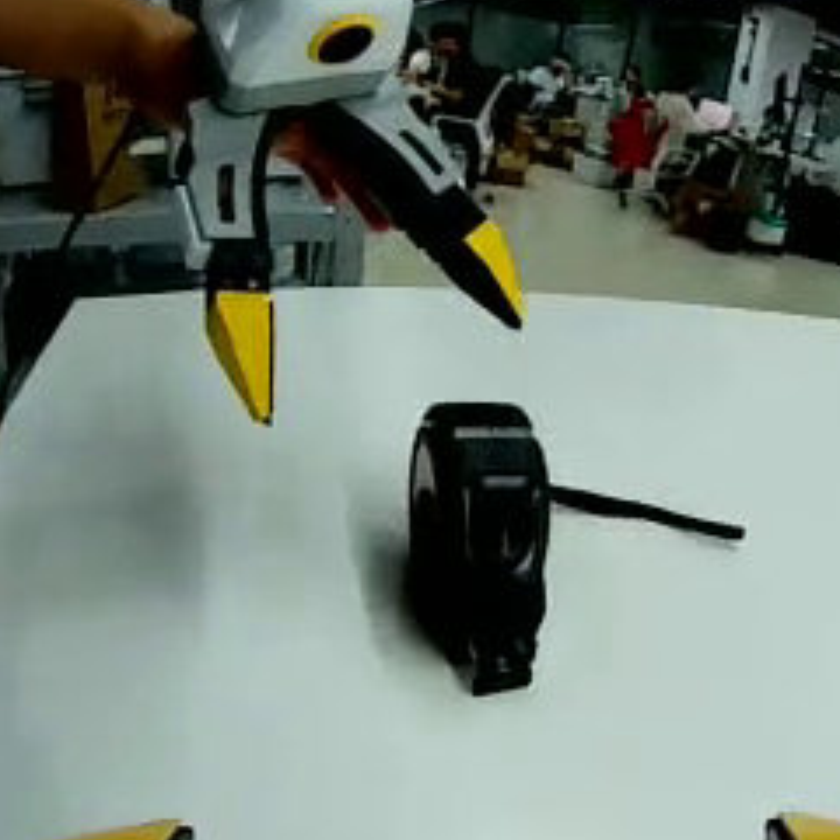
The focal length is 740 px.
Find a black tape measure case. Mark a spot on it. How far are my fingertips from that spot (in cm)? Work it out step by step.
Where the fingertips would meet: at (508, 817), depth ~ 12.5 cm
Black tape measure case: at (477, 456), depth ~ 27.1 cm
Forward = object depth - fingertip depth = 27.1 - 12.5 = 14.6 cm
Right of the fingertips ~ -0.7 cm
Down from the fingertips ~ -7.0 cm
Total distance = sqrt(forward**2 + right**2 + down**2) = sqrt(14.6**2 + (-0.7)**2 + (-7.0)**2) = 16.2 cm
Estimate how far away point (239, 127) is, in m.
0.260
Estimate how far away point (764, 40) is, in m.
5.097
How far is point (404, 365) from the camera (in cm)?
52.3
